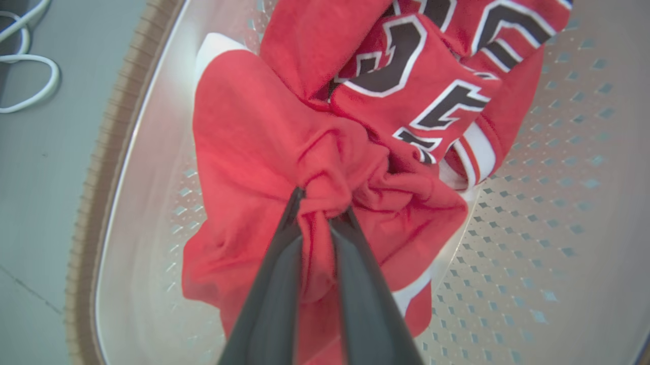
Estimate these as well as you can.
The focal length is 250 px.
Would you say the spot at pixel 185,125 or the spot at pixel 160,15 is farther from the camera? Tell me briefly.
=> My answer is the spot at pixel 185,125.
Would you say the spot at pixel 106,241 or the spot at pixel 190,345 is farther from the camera? Tell me briefly.
=> My answer is the spot at pixel 190,345.
Would you say the spot at pixel 100,152 or the spot at pixel 147,262 is farther from the camera? Tell me briefly.
=> My answer is the spot at pixel 147,262.
Measure how far the spot at pixel 190,345 and the spot at pixel 185,125 are from each other. Tell me briefly.
=> About 0.143 metres, straight-line.
Compute the depth of the spot at pixel 150,142 in camera coordinates. Tell me briefly.
=> Its depth is about 0.138 metres.
Report the point-to-point distance between the spot at pixel 100,152 and the spot at pixel 106,241. Tell me briefly.
=> Around 0.050 metres.
Could you work out the distance between the spot at pixel 147,262 and the spot at pixel 150,142? Tell me briefly.
=> Estimated: 0.080 metres.
